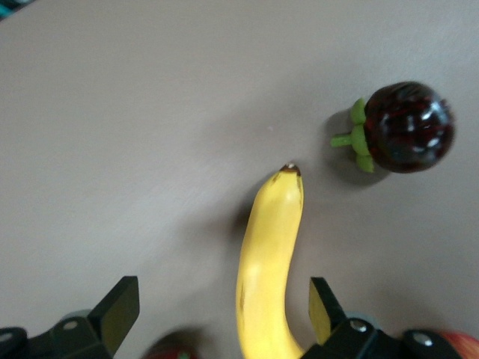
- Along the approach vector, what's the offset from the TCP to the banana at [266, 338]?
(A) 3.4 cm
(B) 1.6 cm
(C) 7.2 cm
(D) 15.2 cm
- A
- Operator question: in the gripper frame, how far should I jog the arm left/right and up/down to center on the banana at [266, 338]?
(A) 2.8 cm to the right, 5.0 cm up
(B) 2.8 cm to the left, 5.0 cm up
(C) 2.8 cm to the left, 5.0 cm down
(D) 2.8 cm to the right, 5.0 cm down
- D
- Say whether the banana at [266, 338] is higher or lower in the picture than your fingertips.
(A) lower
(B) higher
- A
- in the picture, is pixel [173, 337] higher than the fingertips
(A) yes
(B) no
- B
